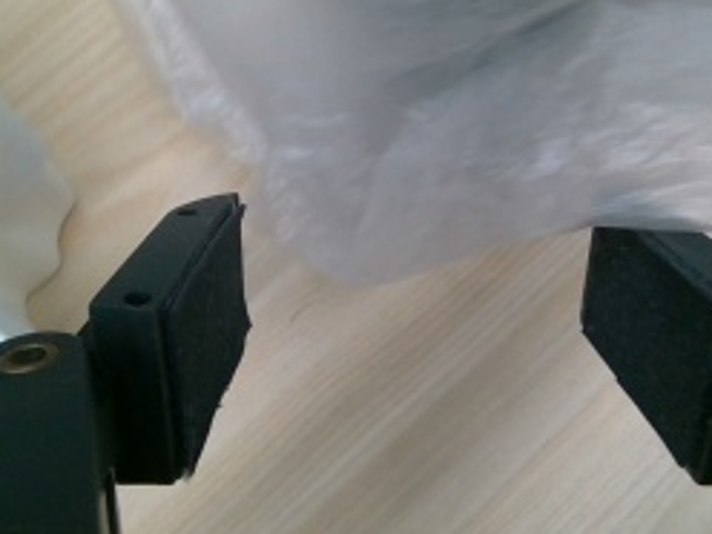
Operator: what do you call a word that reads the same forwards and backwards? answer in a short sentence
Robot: it's called a palindrome.
Operator: Where along the depth axis is the spot at pixel (417, 294), counting from the camera? Tell me briefly.
Robot: Approximately 185 mm.
Operator: what depth is the spot at pixel (409, 434) at
Tell me briefly.
Robot: Roughly 175 mm.
Operator: Depth of the spot near (567, 81) from the viewer? Answer in a sentence.
Robot: That's 115 mm.
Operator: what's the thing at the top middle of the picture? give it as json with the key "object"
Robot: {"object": "crinkly translucent plastic sheet or bag"}
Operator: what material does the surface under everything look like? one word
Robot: wood
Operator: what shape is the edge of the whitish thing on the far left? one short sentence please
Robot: its edge is wavy and curved.
